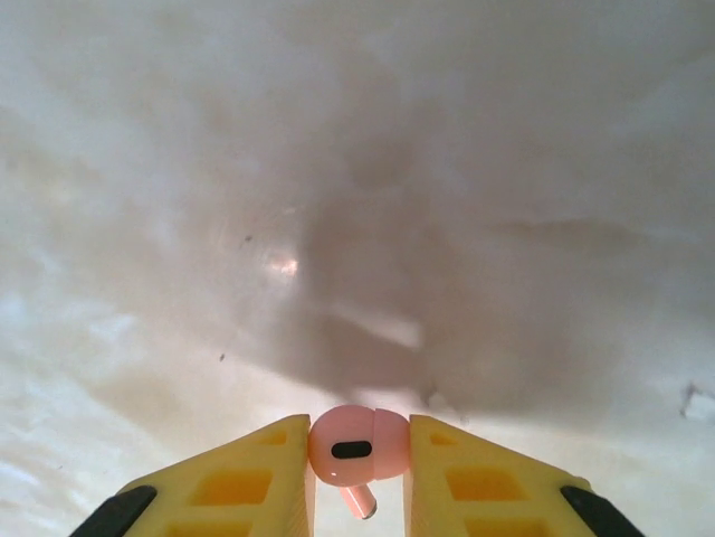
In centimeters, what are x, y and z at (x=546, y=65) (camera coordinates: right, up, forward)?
(2.8, 3.1, 6.6)

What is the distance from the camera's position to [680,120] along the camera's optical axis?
0.066 meters

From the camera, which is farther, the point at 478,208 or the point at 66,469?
the point at 66,469

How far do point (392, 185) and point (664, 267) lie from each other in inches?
1.95

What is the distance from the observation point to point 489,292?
0.084m

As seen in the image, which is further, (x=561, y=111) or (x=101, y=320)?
(x=101, y=320)

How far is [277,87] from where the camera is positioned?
0.074 m

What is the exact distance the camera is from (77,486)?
0.141m

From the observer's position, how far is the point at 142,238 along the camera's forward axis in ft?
0.305

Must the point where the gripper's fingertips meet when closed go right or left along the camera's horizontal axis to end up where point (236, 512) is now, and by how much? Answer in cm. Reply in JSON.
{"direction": "left", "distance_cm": 1.7}

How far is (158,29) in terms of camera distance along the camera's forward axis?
73 mm

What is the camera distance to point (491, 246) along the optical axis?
0.262ft

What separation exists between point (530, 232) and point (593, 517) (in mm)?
44

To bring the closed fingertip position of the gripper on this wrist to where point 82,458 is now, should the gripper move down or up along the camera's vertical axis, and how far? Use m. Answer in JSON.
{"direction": "down", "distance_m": 0.021}

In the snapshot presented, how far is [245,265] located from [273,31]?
4.4cm

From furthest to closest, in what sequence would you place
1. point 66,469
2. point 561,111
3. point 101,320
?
point 66,469 → point 101,320 → point 561,111

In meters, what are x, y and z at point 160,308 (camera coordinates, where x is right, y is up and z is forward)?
(-0.045, -0.008, 0.101)

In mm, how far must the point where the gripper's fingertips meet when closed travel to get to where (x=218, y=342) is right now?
39

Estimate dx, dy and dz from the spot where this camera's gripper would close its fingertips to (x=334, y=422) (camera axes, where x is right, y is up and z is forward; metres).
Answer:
(-0.005, 0.007, -0.009)

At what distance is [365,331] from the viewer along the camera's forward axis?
0.093 meters

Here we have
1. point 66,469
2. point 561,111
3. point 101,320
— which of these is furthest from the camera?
point 66,469

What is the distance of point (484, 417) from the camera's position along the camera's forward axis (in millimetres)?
98

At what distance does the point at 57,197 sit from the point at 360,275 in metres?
0.066

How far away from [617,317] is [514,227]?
2.7 centimetres

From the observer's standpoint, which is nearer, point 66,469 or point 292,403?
point 292,403

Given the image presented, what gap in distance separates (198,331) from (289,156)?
0.048 m

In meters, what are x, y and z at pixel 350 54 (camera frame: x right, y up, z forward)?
(-0.001, 0.035, 0.070)
